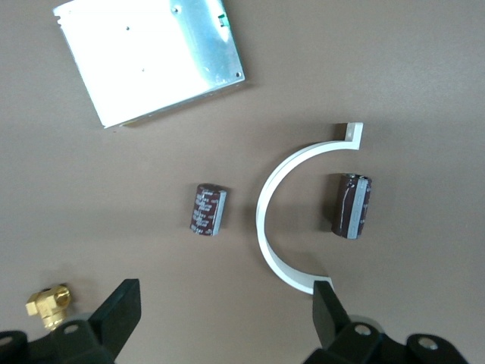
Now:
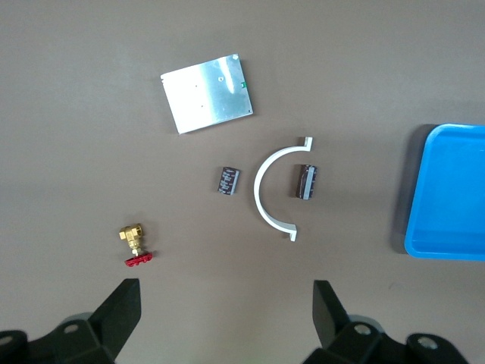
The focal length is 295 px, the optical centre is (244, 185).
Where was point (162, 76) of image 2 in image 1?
[57, 12]
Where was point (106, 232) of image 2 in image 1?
[11, 299]
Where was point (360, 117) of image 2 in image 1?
[452, 82]
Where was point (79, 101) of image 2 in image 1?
out of view
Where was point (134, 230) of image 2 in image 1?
[51, 298]
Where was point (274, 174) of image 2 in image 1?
[293, 193]
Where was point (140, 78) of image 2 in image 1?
[33, 25]
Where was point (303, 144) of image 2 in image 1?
[344, 137]
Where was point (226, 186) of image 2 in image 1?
[204, 222]
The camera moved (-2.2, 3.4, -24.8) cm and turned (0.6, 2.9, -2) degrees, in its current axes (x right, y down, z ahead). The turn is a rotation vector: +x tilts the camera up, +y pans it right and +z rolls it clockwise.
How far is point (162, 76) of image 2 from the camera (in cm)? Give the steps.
Same point in image 1: (57, 12)
Lens distortion: small
Corrected for the turn = (57, 12) rotated by (-0.6, -2.9, 2) degrees = (43, 4)
Disparity in x = 43 - 162 = -119 px
Pixels from centre = 43 - 244 = -201 px
Depth = (focal length · move right - pixels from centre · move ahead) / disparity = (295 · (-2.2) - (-201) · (-24.8)) / (-119) = (-649 - 4984.8) / (-119) = -5633.8 / (-119) = 47.3 cm
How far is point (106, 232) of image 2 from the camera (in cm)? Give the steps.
Same point in image 1: (11, 299)
Lens distortion: small
Corrected for the turn = (11, 299) rotated by (-0.6, -2.9, 2) degrees = (-19, 299)
Disparity in x = -19 - 106 = -125 px
Pixels from centre = -19 - 244 = -263 px
Depth = (focal length · move right - pixels from centre · move ahead) / disparity = (295 · (-2.2) - (-263) · (-24.8)) / (-125) = (-649 - 6522.4) / (-125) = -7171.4 / (-125) = 57.4 cm
